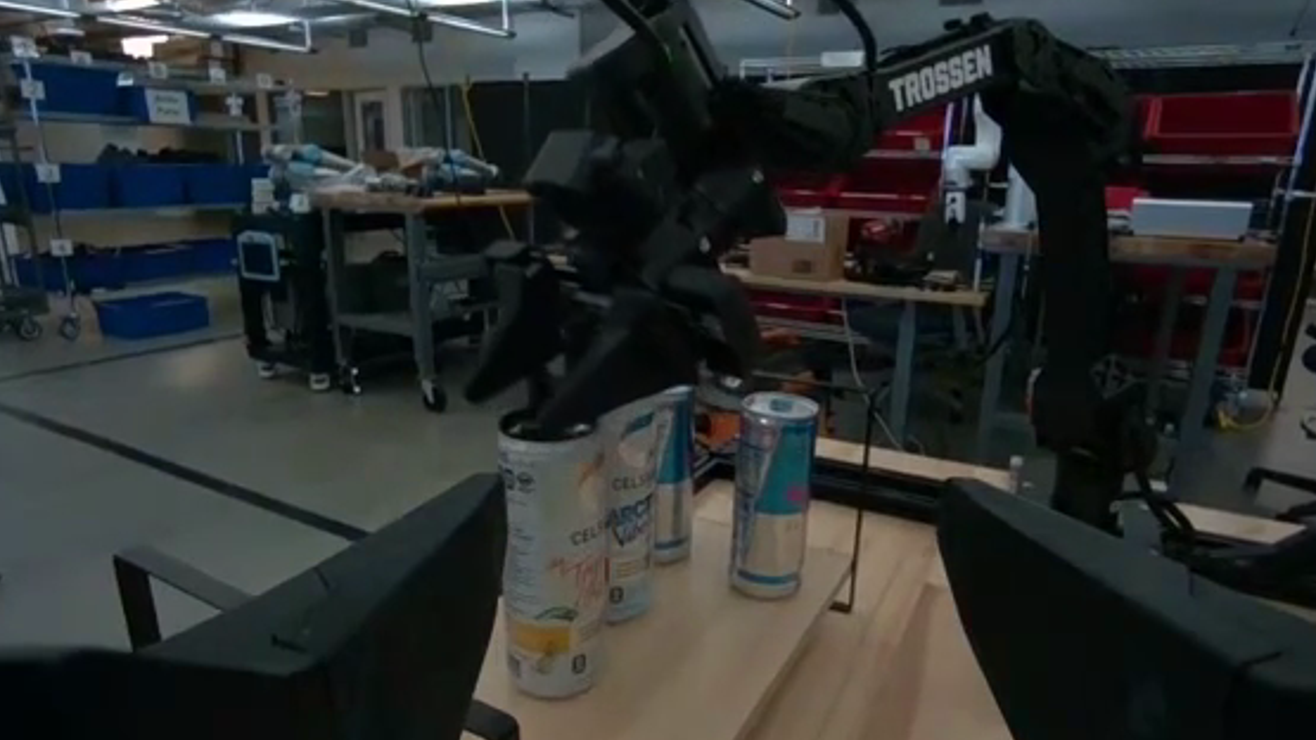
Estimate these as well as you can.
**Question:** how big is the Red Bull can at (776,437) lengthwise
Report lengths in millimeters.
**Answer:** 141

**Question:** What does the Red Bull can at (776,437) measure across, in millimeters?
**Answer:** 49

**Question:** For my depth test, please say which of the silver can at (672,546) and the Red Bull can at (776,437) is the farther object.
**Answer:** silver can

